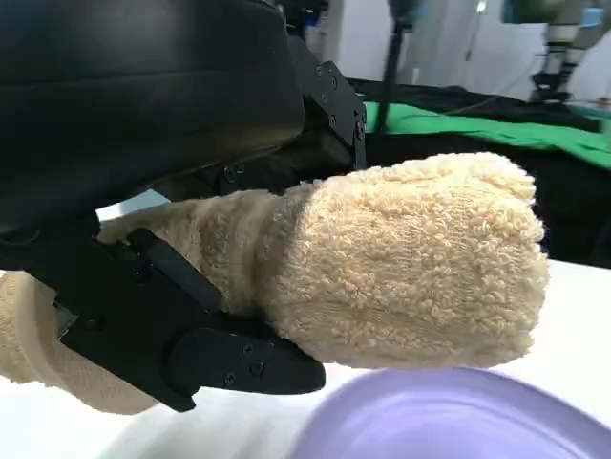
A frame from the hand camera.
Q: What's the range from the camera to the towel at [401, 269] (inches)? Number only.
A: 3.6
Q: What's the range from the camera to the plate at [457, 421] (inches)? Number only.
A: 8.9
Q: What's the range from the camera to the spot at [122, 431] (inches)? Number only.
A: 8.2
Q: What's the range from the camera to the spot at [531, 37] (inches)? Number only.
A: 61.8
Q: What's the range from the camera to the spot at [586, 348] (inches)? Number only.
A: 12.2
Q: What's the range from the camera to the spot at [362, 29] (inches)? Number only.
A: 69.9
